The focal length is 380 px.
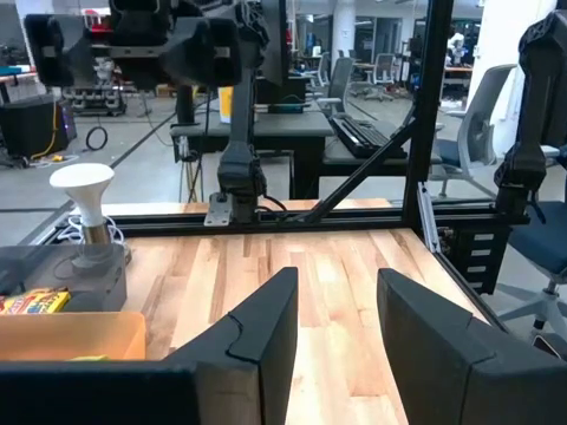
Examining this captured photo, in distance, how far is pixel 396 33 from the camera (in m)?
4.60

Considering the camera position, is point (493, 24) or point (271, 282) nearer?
point (271, 282)

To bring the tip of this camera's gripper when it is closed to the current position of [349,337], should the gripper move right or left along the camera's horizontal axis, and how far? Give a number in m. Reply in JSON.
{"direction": "right", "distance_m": 0.073}

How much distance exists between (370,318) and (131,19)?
0.47 m

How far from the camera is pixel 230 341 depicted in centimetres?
6.5

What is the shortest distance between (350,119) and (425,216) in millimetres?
736

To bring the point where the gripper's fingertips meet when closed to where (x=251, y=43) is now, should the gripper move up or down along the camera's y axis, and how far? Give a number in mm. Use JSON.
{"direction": "up", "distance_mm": 322}

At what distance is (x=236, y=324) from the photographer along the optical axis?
7.2cm

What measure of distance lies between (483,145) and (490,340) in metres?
2.73

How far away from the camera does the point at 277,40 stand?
999 millimetres

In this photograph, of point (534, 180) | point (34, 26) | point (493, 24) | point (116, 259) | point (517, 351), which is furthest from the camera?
point (493, 24)

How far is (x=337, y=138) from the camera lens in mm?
1287

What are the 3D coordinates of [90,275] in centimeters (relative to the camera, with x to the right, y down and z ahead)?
(-27.9, 9.2, 56.5)

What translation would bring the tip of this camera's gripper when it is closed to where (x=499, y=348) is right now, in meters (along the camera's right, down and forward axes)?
(0.019, 0.002, -0.049)

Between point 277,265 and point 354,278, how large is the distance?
0.457ft

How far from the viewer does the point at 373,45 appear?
4678 millimetres

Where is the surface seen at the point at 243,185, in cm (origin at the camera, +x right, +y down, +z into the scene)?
(-7.6, -5.2, 75.5)

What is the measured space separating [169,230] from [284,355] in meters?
0.75

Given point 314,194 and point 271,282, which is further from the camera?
point 314,194

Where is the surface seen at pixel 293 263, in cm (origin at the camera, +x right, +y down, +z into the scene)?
(1.9, 9.2, 68.7)

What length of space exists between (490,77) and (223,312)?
2.31m

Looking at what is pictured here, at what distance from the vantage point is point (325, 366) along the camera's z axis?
465mm

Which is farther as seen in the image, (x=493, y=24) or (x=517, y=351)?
(x=493, y=24)

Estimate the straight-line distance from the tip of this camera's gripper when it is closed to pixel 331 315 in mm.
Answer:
467

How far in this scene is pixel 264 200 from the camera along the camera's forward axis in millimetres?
905

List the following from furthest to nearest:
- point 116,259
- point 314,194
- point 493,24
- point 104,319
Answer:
1. point 493,24
2. point 314,194
3. point 116,259
4. point 104,319

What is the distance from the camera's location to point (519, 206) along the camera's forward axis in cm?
80.4
